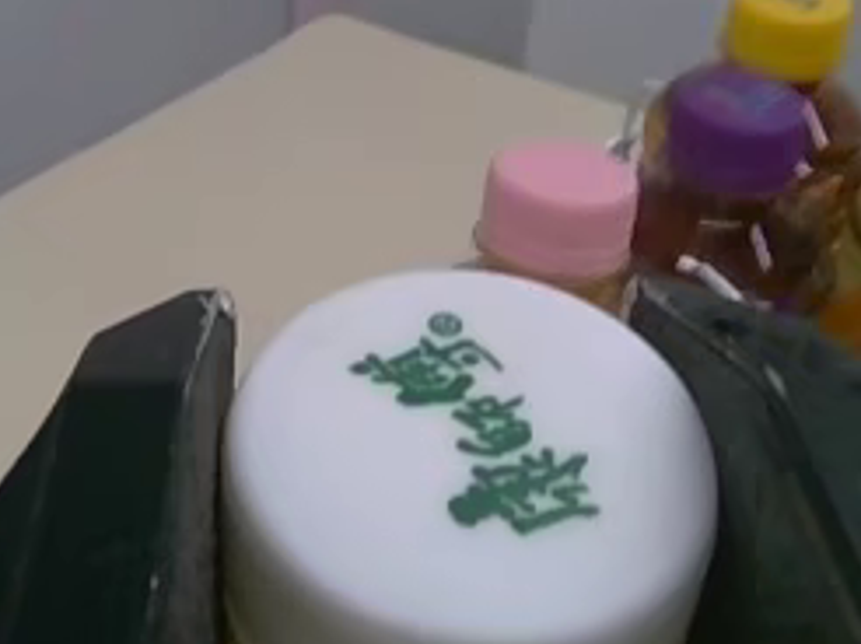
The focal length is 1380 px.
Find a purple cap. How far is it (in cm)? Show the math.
Pixel: (740, 138)
Endpoints: (666, 133), (806, 133)
Apparent span = 806 − 666 = 140 px
Real span ≈ 3.2 cm
Distance from the camera = focal length × real span ÷ apparent span = 1380 × 3.2 ÷ 140 = 31.5 cm
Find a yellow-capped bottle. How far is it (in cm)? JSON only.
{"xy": [467, 470], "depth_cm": 8.0}
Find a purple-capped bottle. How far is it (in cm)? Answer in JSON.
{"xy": [722, 225], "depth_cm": 33.3}
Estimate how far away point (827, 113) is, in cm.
35.3
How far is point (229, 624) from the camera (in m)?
0.085
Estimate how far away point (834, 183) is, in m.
0.342
